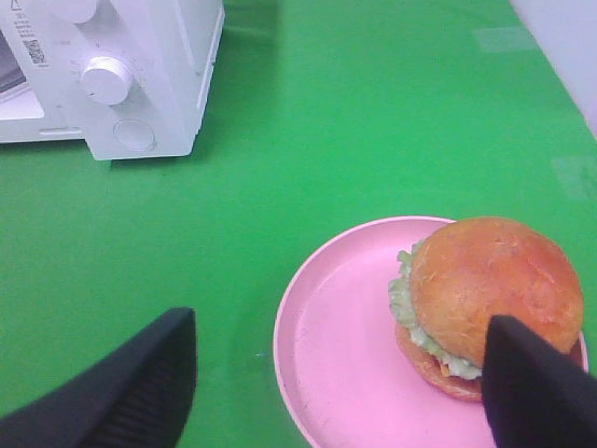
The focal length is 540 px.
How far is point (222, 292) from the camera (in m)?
0.430
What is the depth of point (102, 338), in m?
0.407
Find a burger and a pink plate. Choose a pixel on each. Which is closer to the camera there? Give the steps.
Burger: pixel (488, 298), depth ≈ 31.0 cm
Pink plate: pixel (345, 390), depth ≈ 37.0 cm
Compare the depths: 31.0 < 37.0
Answer: burger
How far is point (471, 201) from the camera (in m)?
0.487
